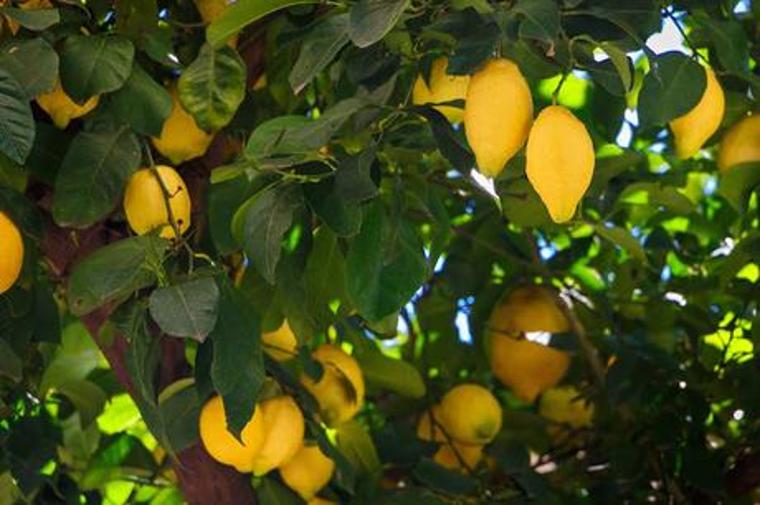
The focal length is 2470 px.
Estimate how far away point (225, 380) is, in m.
2.011
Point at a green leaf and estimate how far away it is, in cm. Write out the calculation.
Location: (237, 357)
Edges: (225, 276), (240, 431)
Apparent size = sqrt((240 - 225)**2 + (431 - 276)**2) = 156 px
True size ~ 12.9 cm
Distance from the camera = focal length * true size / apparent size = 2470 * 12.9 / 156 = 204.2 cm
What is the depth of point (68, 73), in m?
2.087
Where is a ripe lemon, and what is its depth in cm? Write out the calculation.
Location: (498, 114)
Edges: (491, 175), (503, 60)
Apparent size = sqrt((503 - 491)**2 + (175 - 60)**2) = 116 px
True size ~ 9.0 cm
Distance from the camera = focal length * true size / apparent size = 2470 * 9.0 / 116 = 191.6 cm
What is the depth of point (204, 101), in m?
2.174
